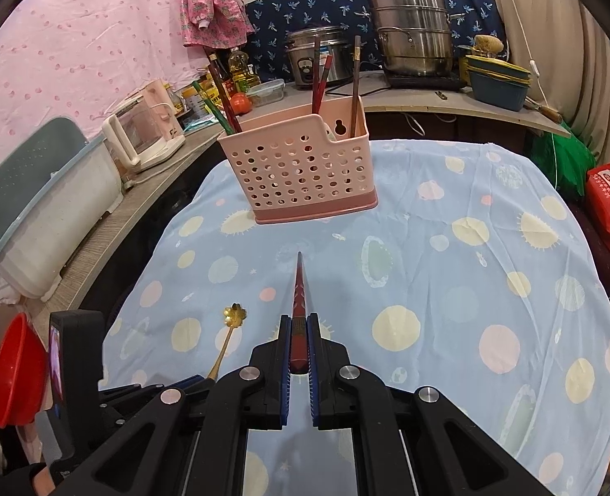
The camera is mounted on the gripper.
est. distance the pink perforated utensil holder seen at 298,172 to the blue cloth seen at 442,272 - 21.0 cm
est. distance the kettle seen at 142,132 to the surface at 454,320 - 87.3 cm
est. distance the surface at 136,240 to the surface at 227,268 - 59.8 cm
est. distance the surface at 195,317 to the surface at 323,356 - 25.4 cm
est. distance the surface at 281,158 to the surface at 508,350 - 32.5 cm
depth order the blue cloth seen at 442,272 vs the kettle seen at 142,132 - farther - The kettle
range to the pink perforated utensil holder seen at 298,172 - 31.8 cm
